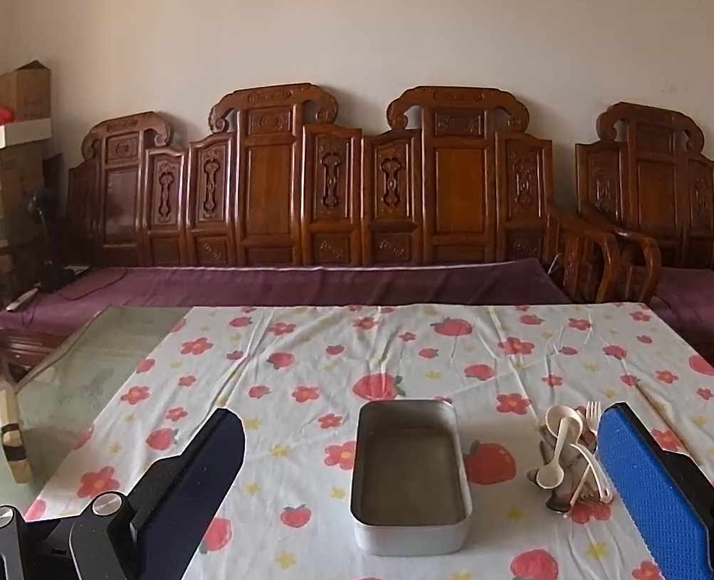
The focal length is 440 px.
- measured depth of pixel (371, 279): 1.430 metres
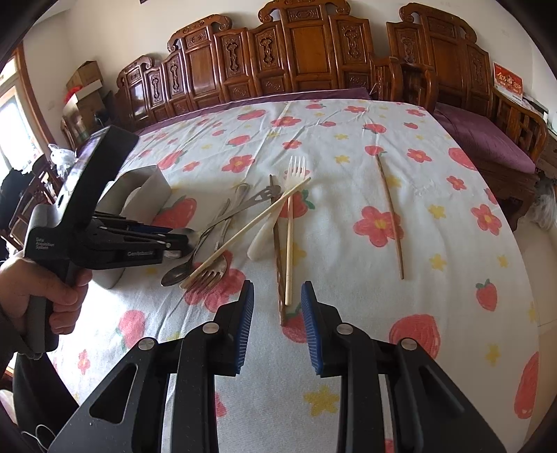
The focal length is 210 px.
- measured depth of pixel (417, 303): 0.149 metres
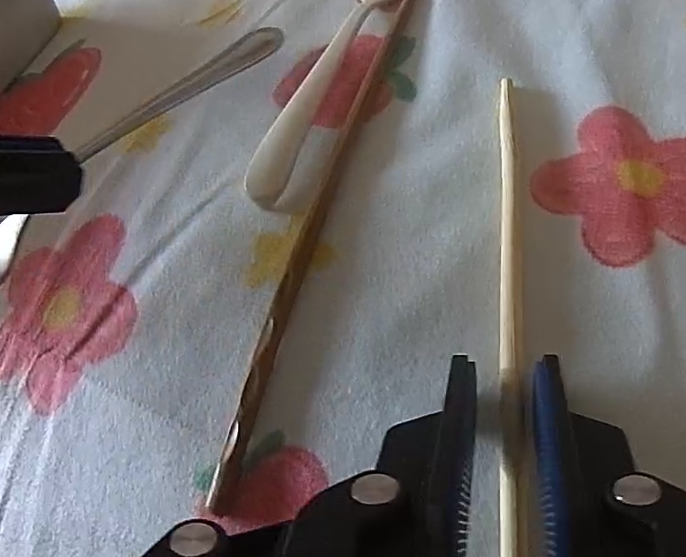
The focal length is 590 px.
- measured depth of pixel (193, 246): 0.175 metres
